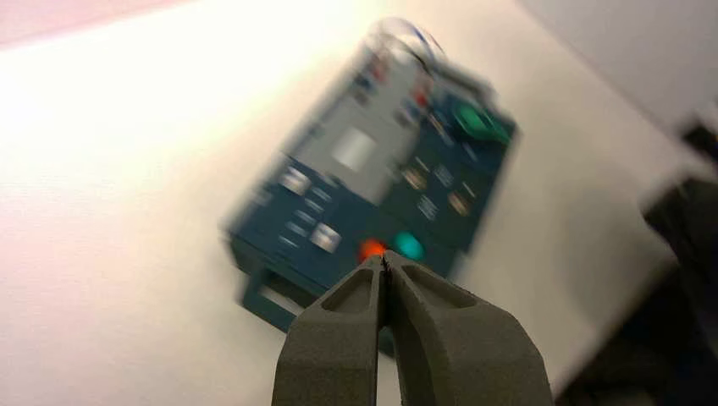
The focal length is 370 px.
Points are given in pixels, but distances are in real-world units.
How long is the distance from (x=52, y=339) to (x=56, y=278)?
0.064m

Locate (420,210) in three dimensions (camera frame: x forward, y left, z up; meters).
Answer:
(0.380, -0.064, -0.006)

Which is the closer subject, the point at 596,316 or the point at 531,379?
the point at 531,379

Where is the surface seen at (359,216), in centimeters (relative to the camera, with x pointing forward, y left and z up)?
(36.6, -0.1, -1.3)

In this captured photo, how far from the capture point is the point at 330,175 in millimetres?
382

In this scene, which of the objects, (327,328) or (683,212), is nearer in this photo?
(327,328)

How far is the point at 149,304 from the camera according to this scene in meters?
0.388

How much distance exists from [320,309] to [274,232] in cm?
26.6

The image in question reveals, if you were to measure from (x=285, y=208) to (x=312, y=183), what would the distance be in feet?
0.127

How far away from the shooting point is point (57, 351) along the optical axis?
356mm

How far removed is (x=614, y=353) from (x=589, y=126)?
0.371 m

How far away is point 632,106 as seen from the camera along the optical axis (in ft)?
2.160

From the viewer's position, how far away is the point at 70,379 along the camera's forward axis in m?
0.346

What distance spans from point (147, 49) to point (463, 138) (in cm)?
49.5

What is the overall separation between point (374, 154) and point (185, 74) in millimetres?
341

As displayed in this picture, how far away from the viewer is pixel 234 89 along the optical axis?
1.795 ft

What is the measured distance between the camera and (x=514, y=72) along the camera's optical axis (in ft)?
2.159

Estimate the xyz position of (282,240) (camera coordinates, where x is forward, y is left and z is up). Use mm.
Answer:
(342, 71, -34)

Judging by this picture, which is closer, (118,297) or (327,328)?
(327,328)

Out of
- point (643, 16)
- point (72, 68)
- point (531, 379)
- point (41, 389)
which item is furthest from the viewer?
point (643, 16)

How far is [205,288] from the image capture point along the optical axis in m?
0.404

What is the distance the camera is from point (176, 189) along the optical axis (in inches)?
17.95

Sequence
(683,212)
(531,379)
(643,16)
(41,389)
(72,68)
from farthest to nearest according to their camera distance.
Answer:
1. (643,16)
2. (72,68)
3. (683,212)
4. (41,389)
5. (531,379)
